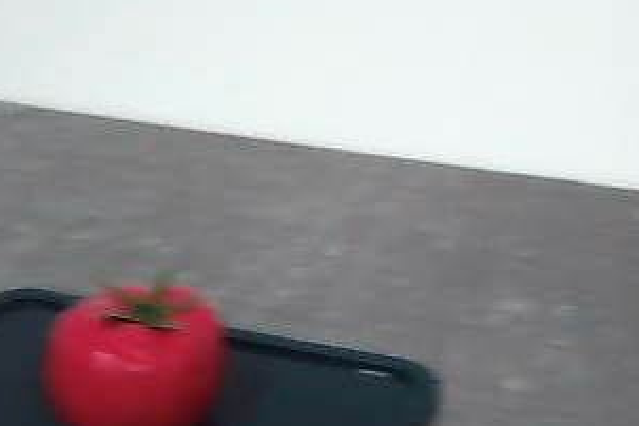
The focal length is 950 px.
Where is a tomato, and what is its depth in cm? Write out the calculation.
Location: (136, 355)
Endpoints: (44, 385), (224, 350)
Apparent size = sqrt((224 - 44)**2 + (385 - 350)**2) = 183 px
Actual size ~ 8.0 cm
Distance = focal length * actual size / apparent size = 950 * 8.0 / 183 = 41.5 cm
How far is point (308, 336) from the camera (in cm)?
53.6
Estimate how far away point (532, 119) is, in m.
0.722
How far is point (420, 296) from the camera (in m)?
0.579
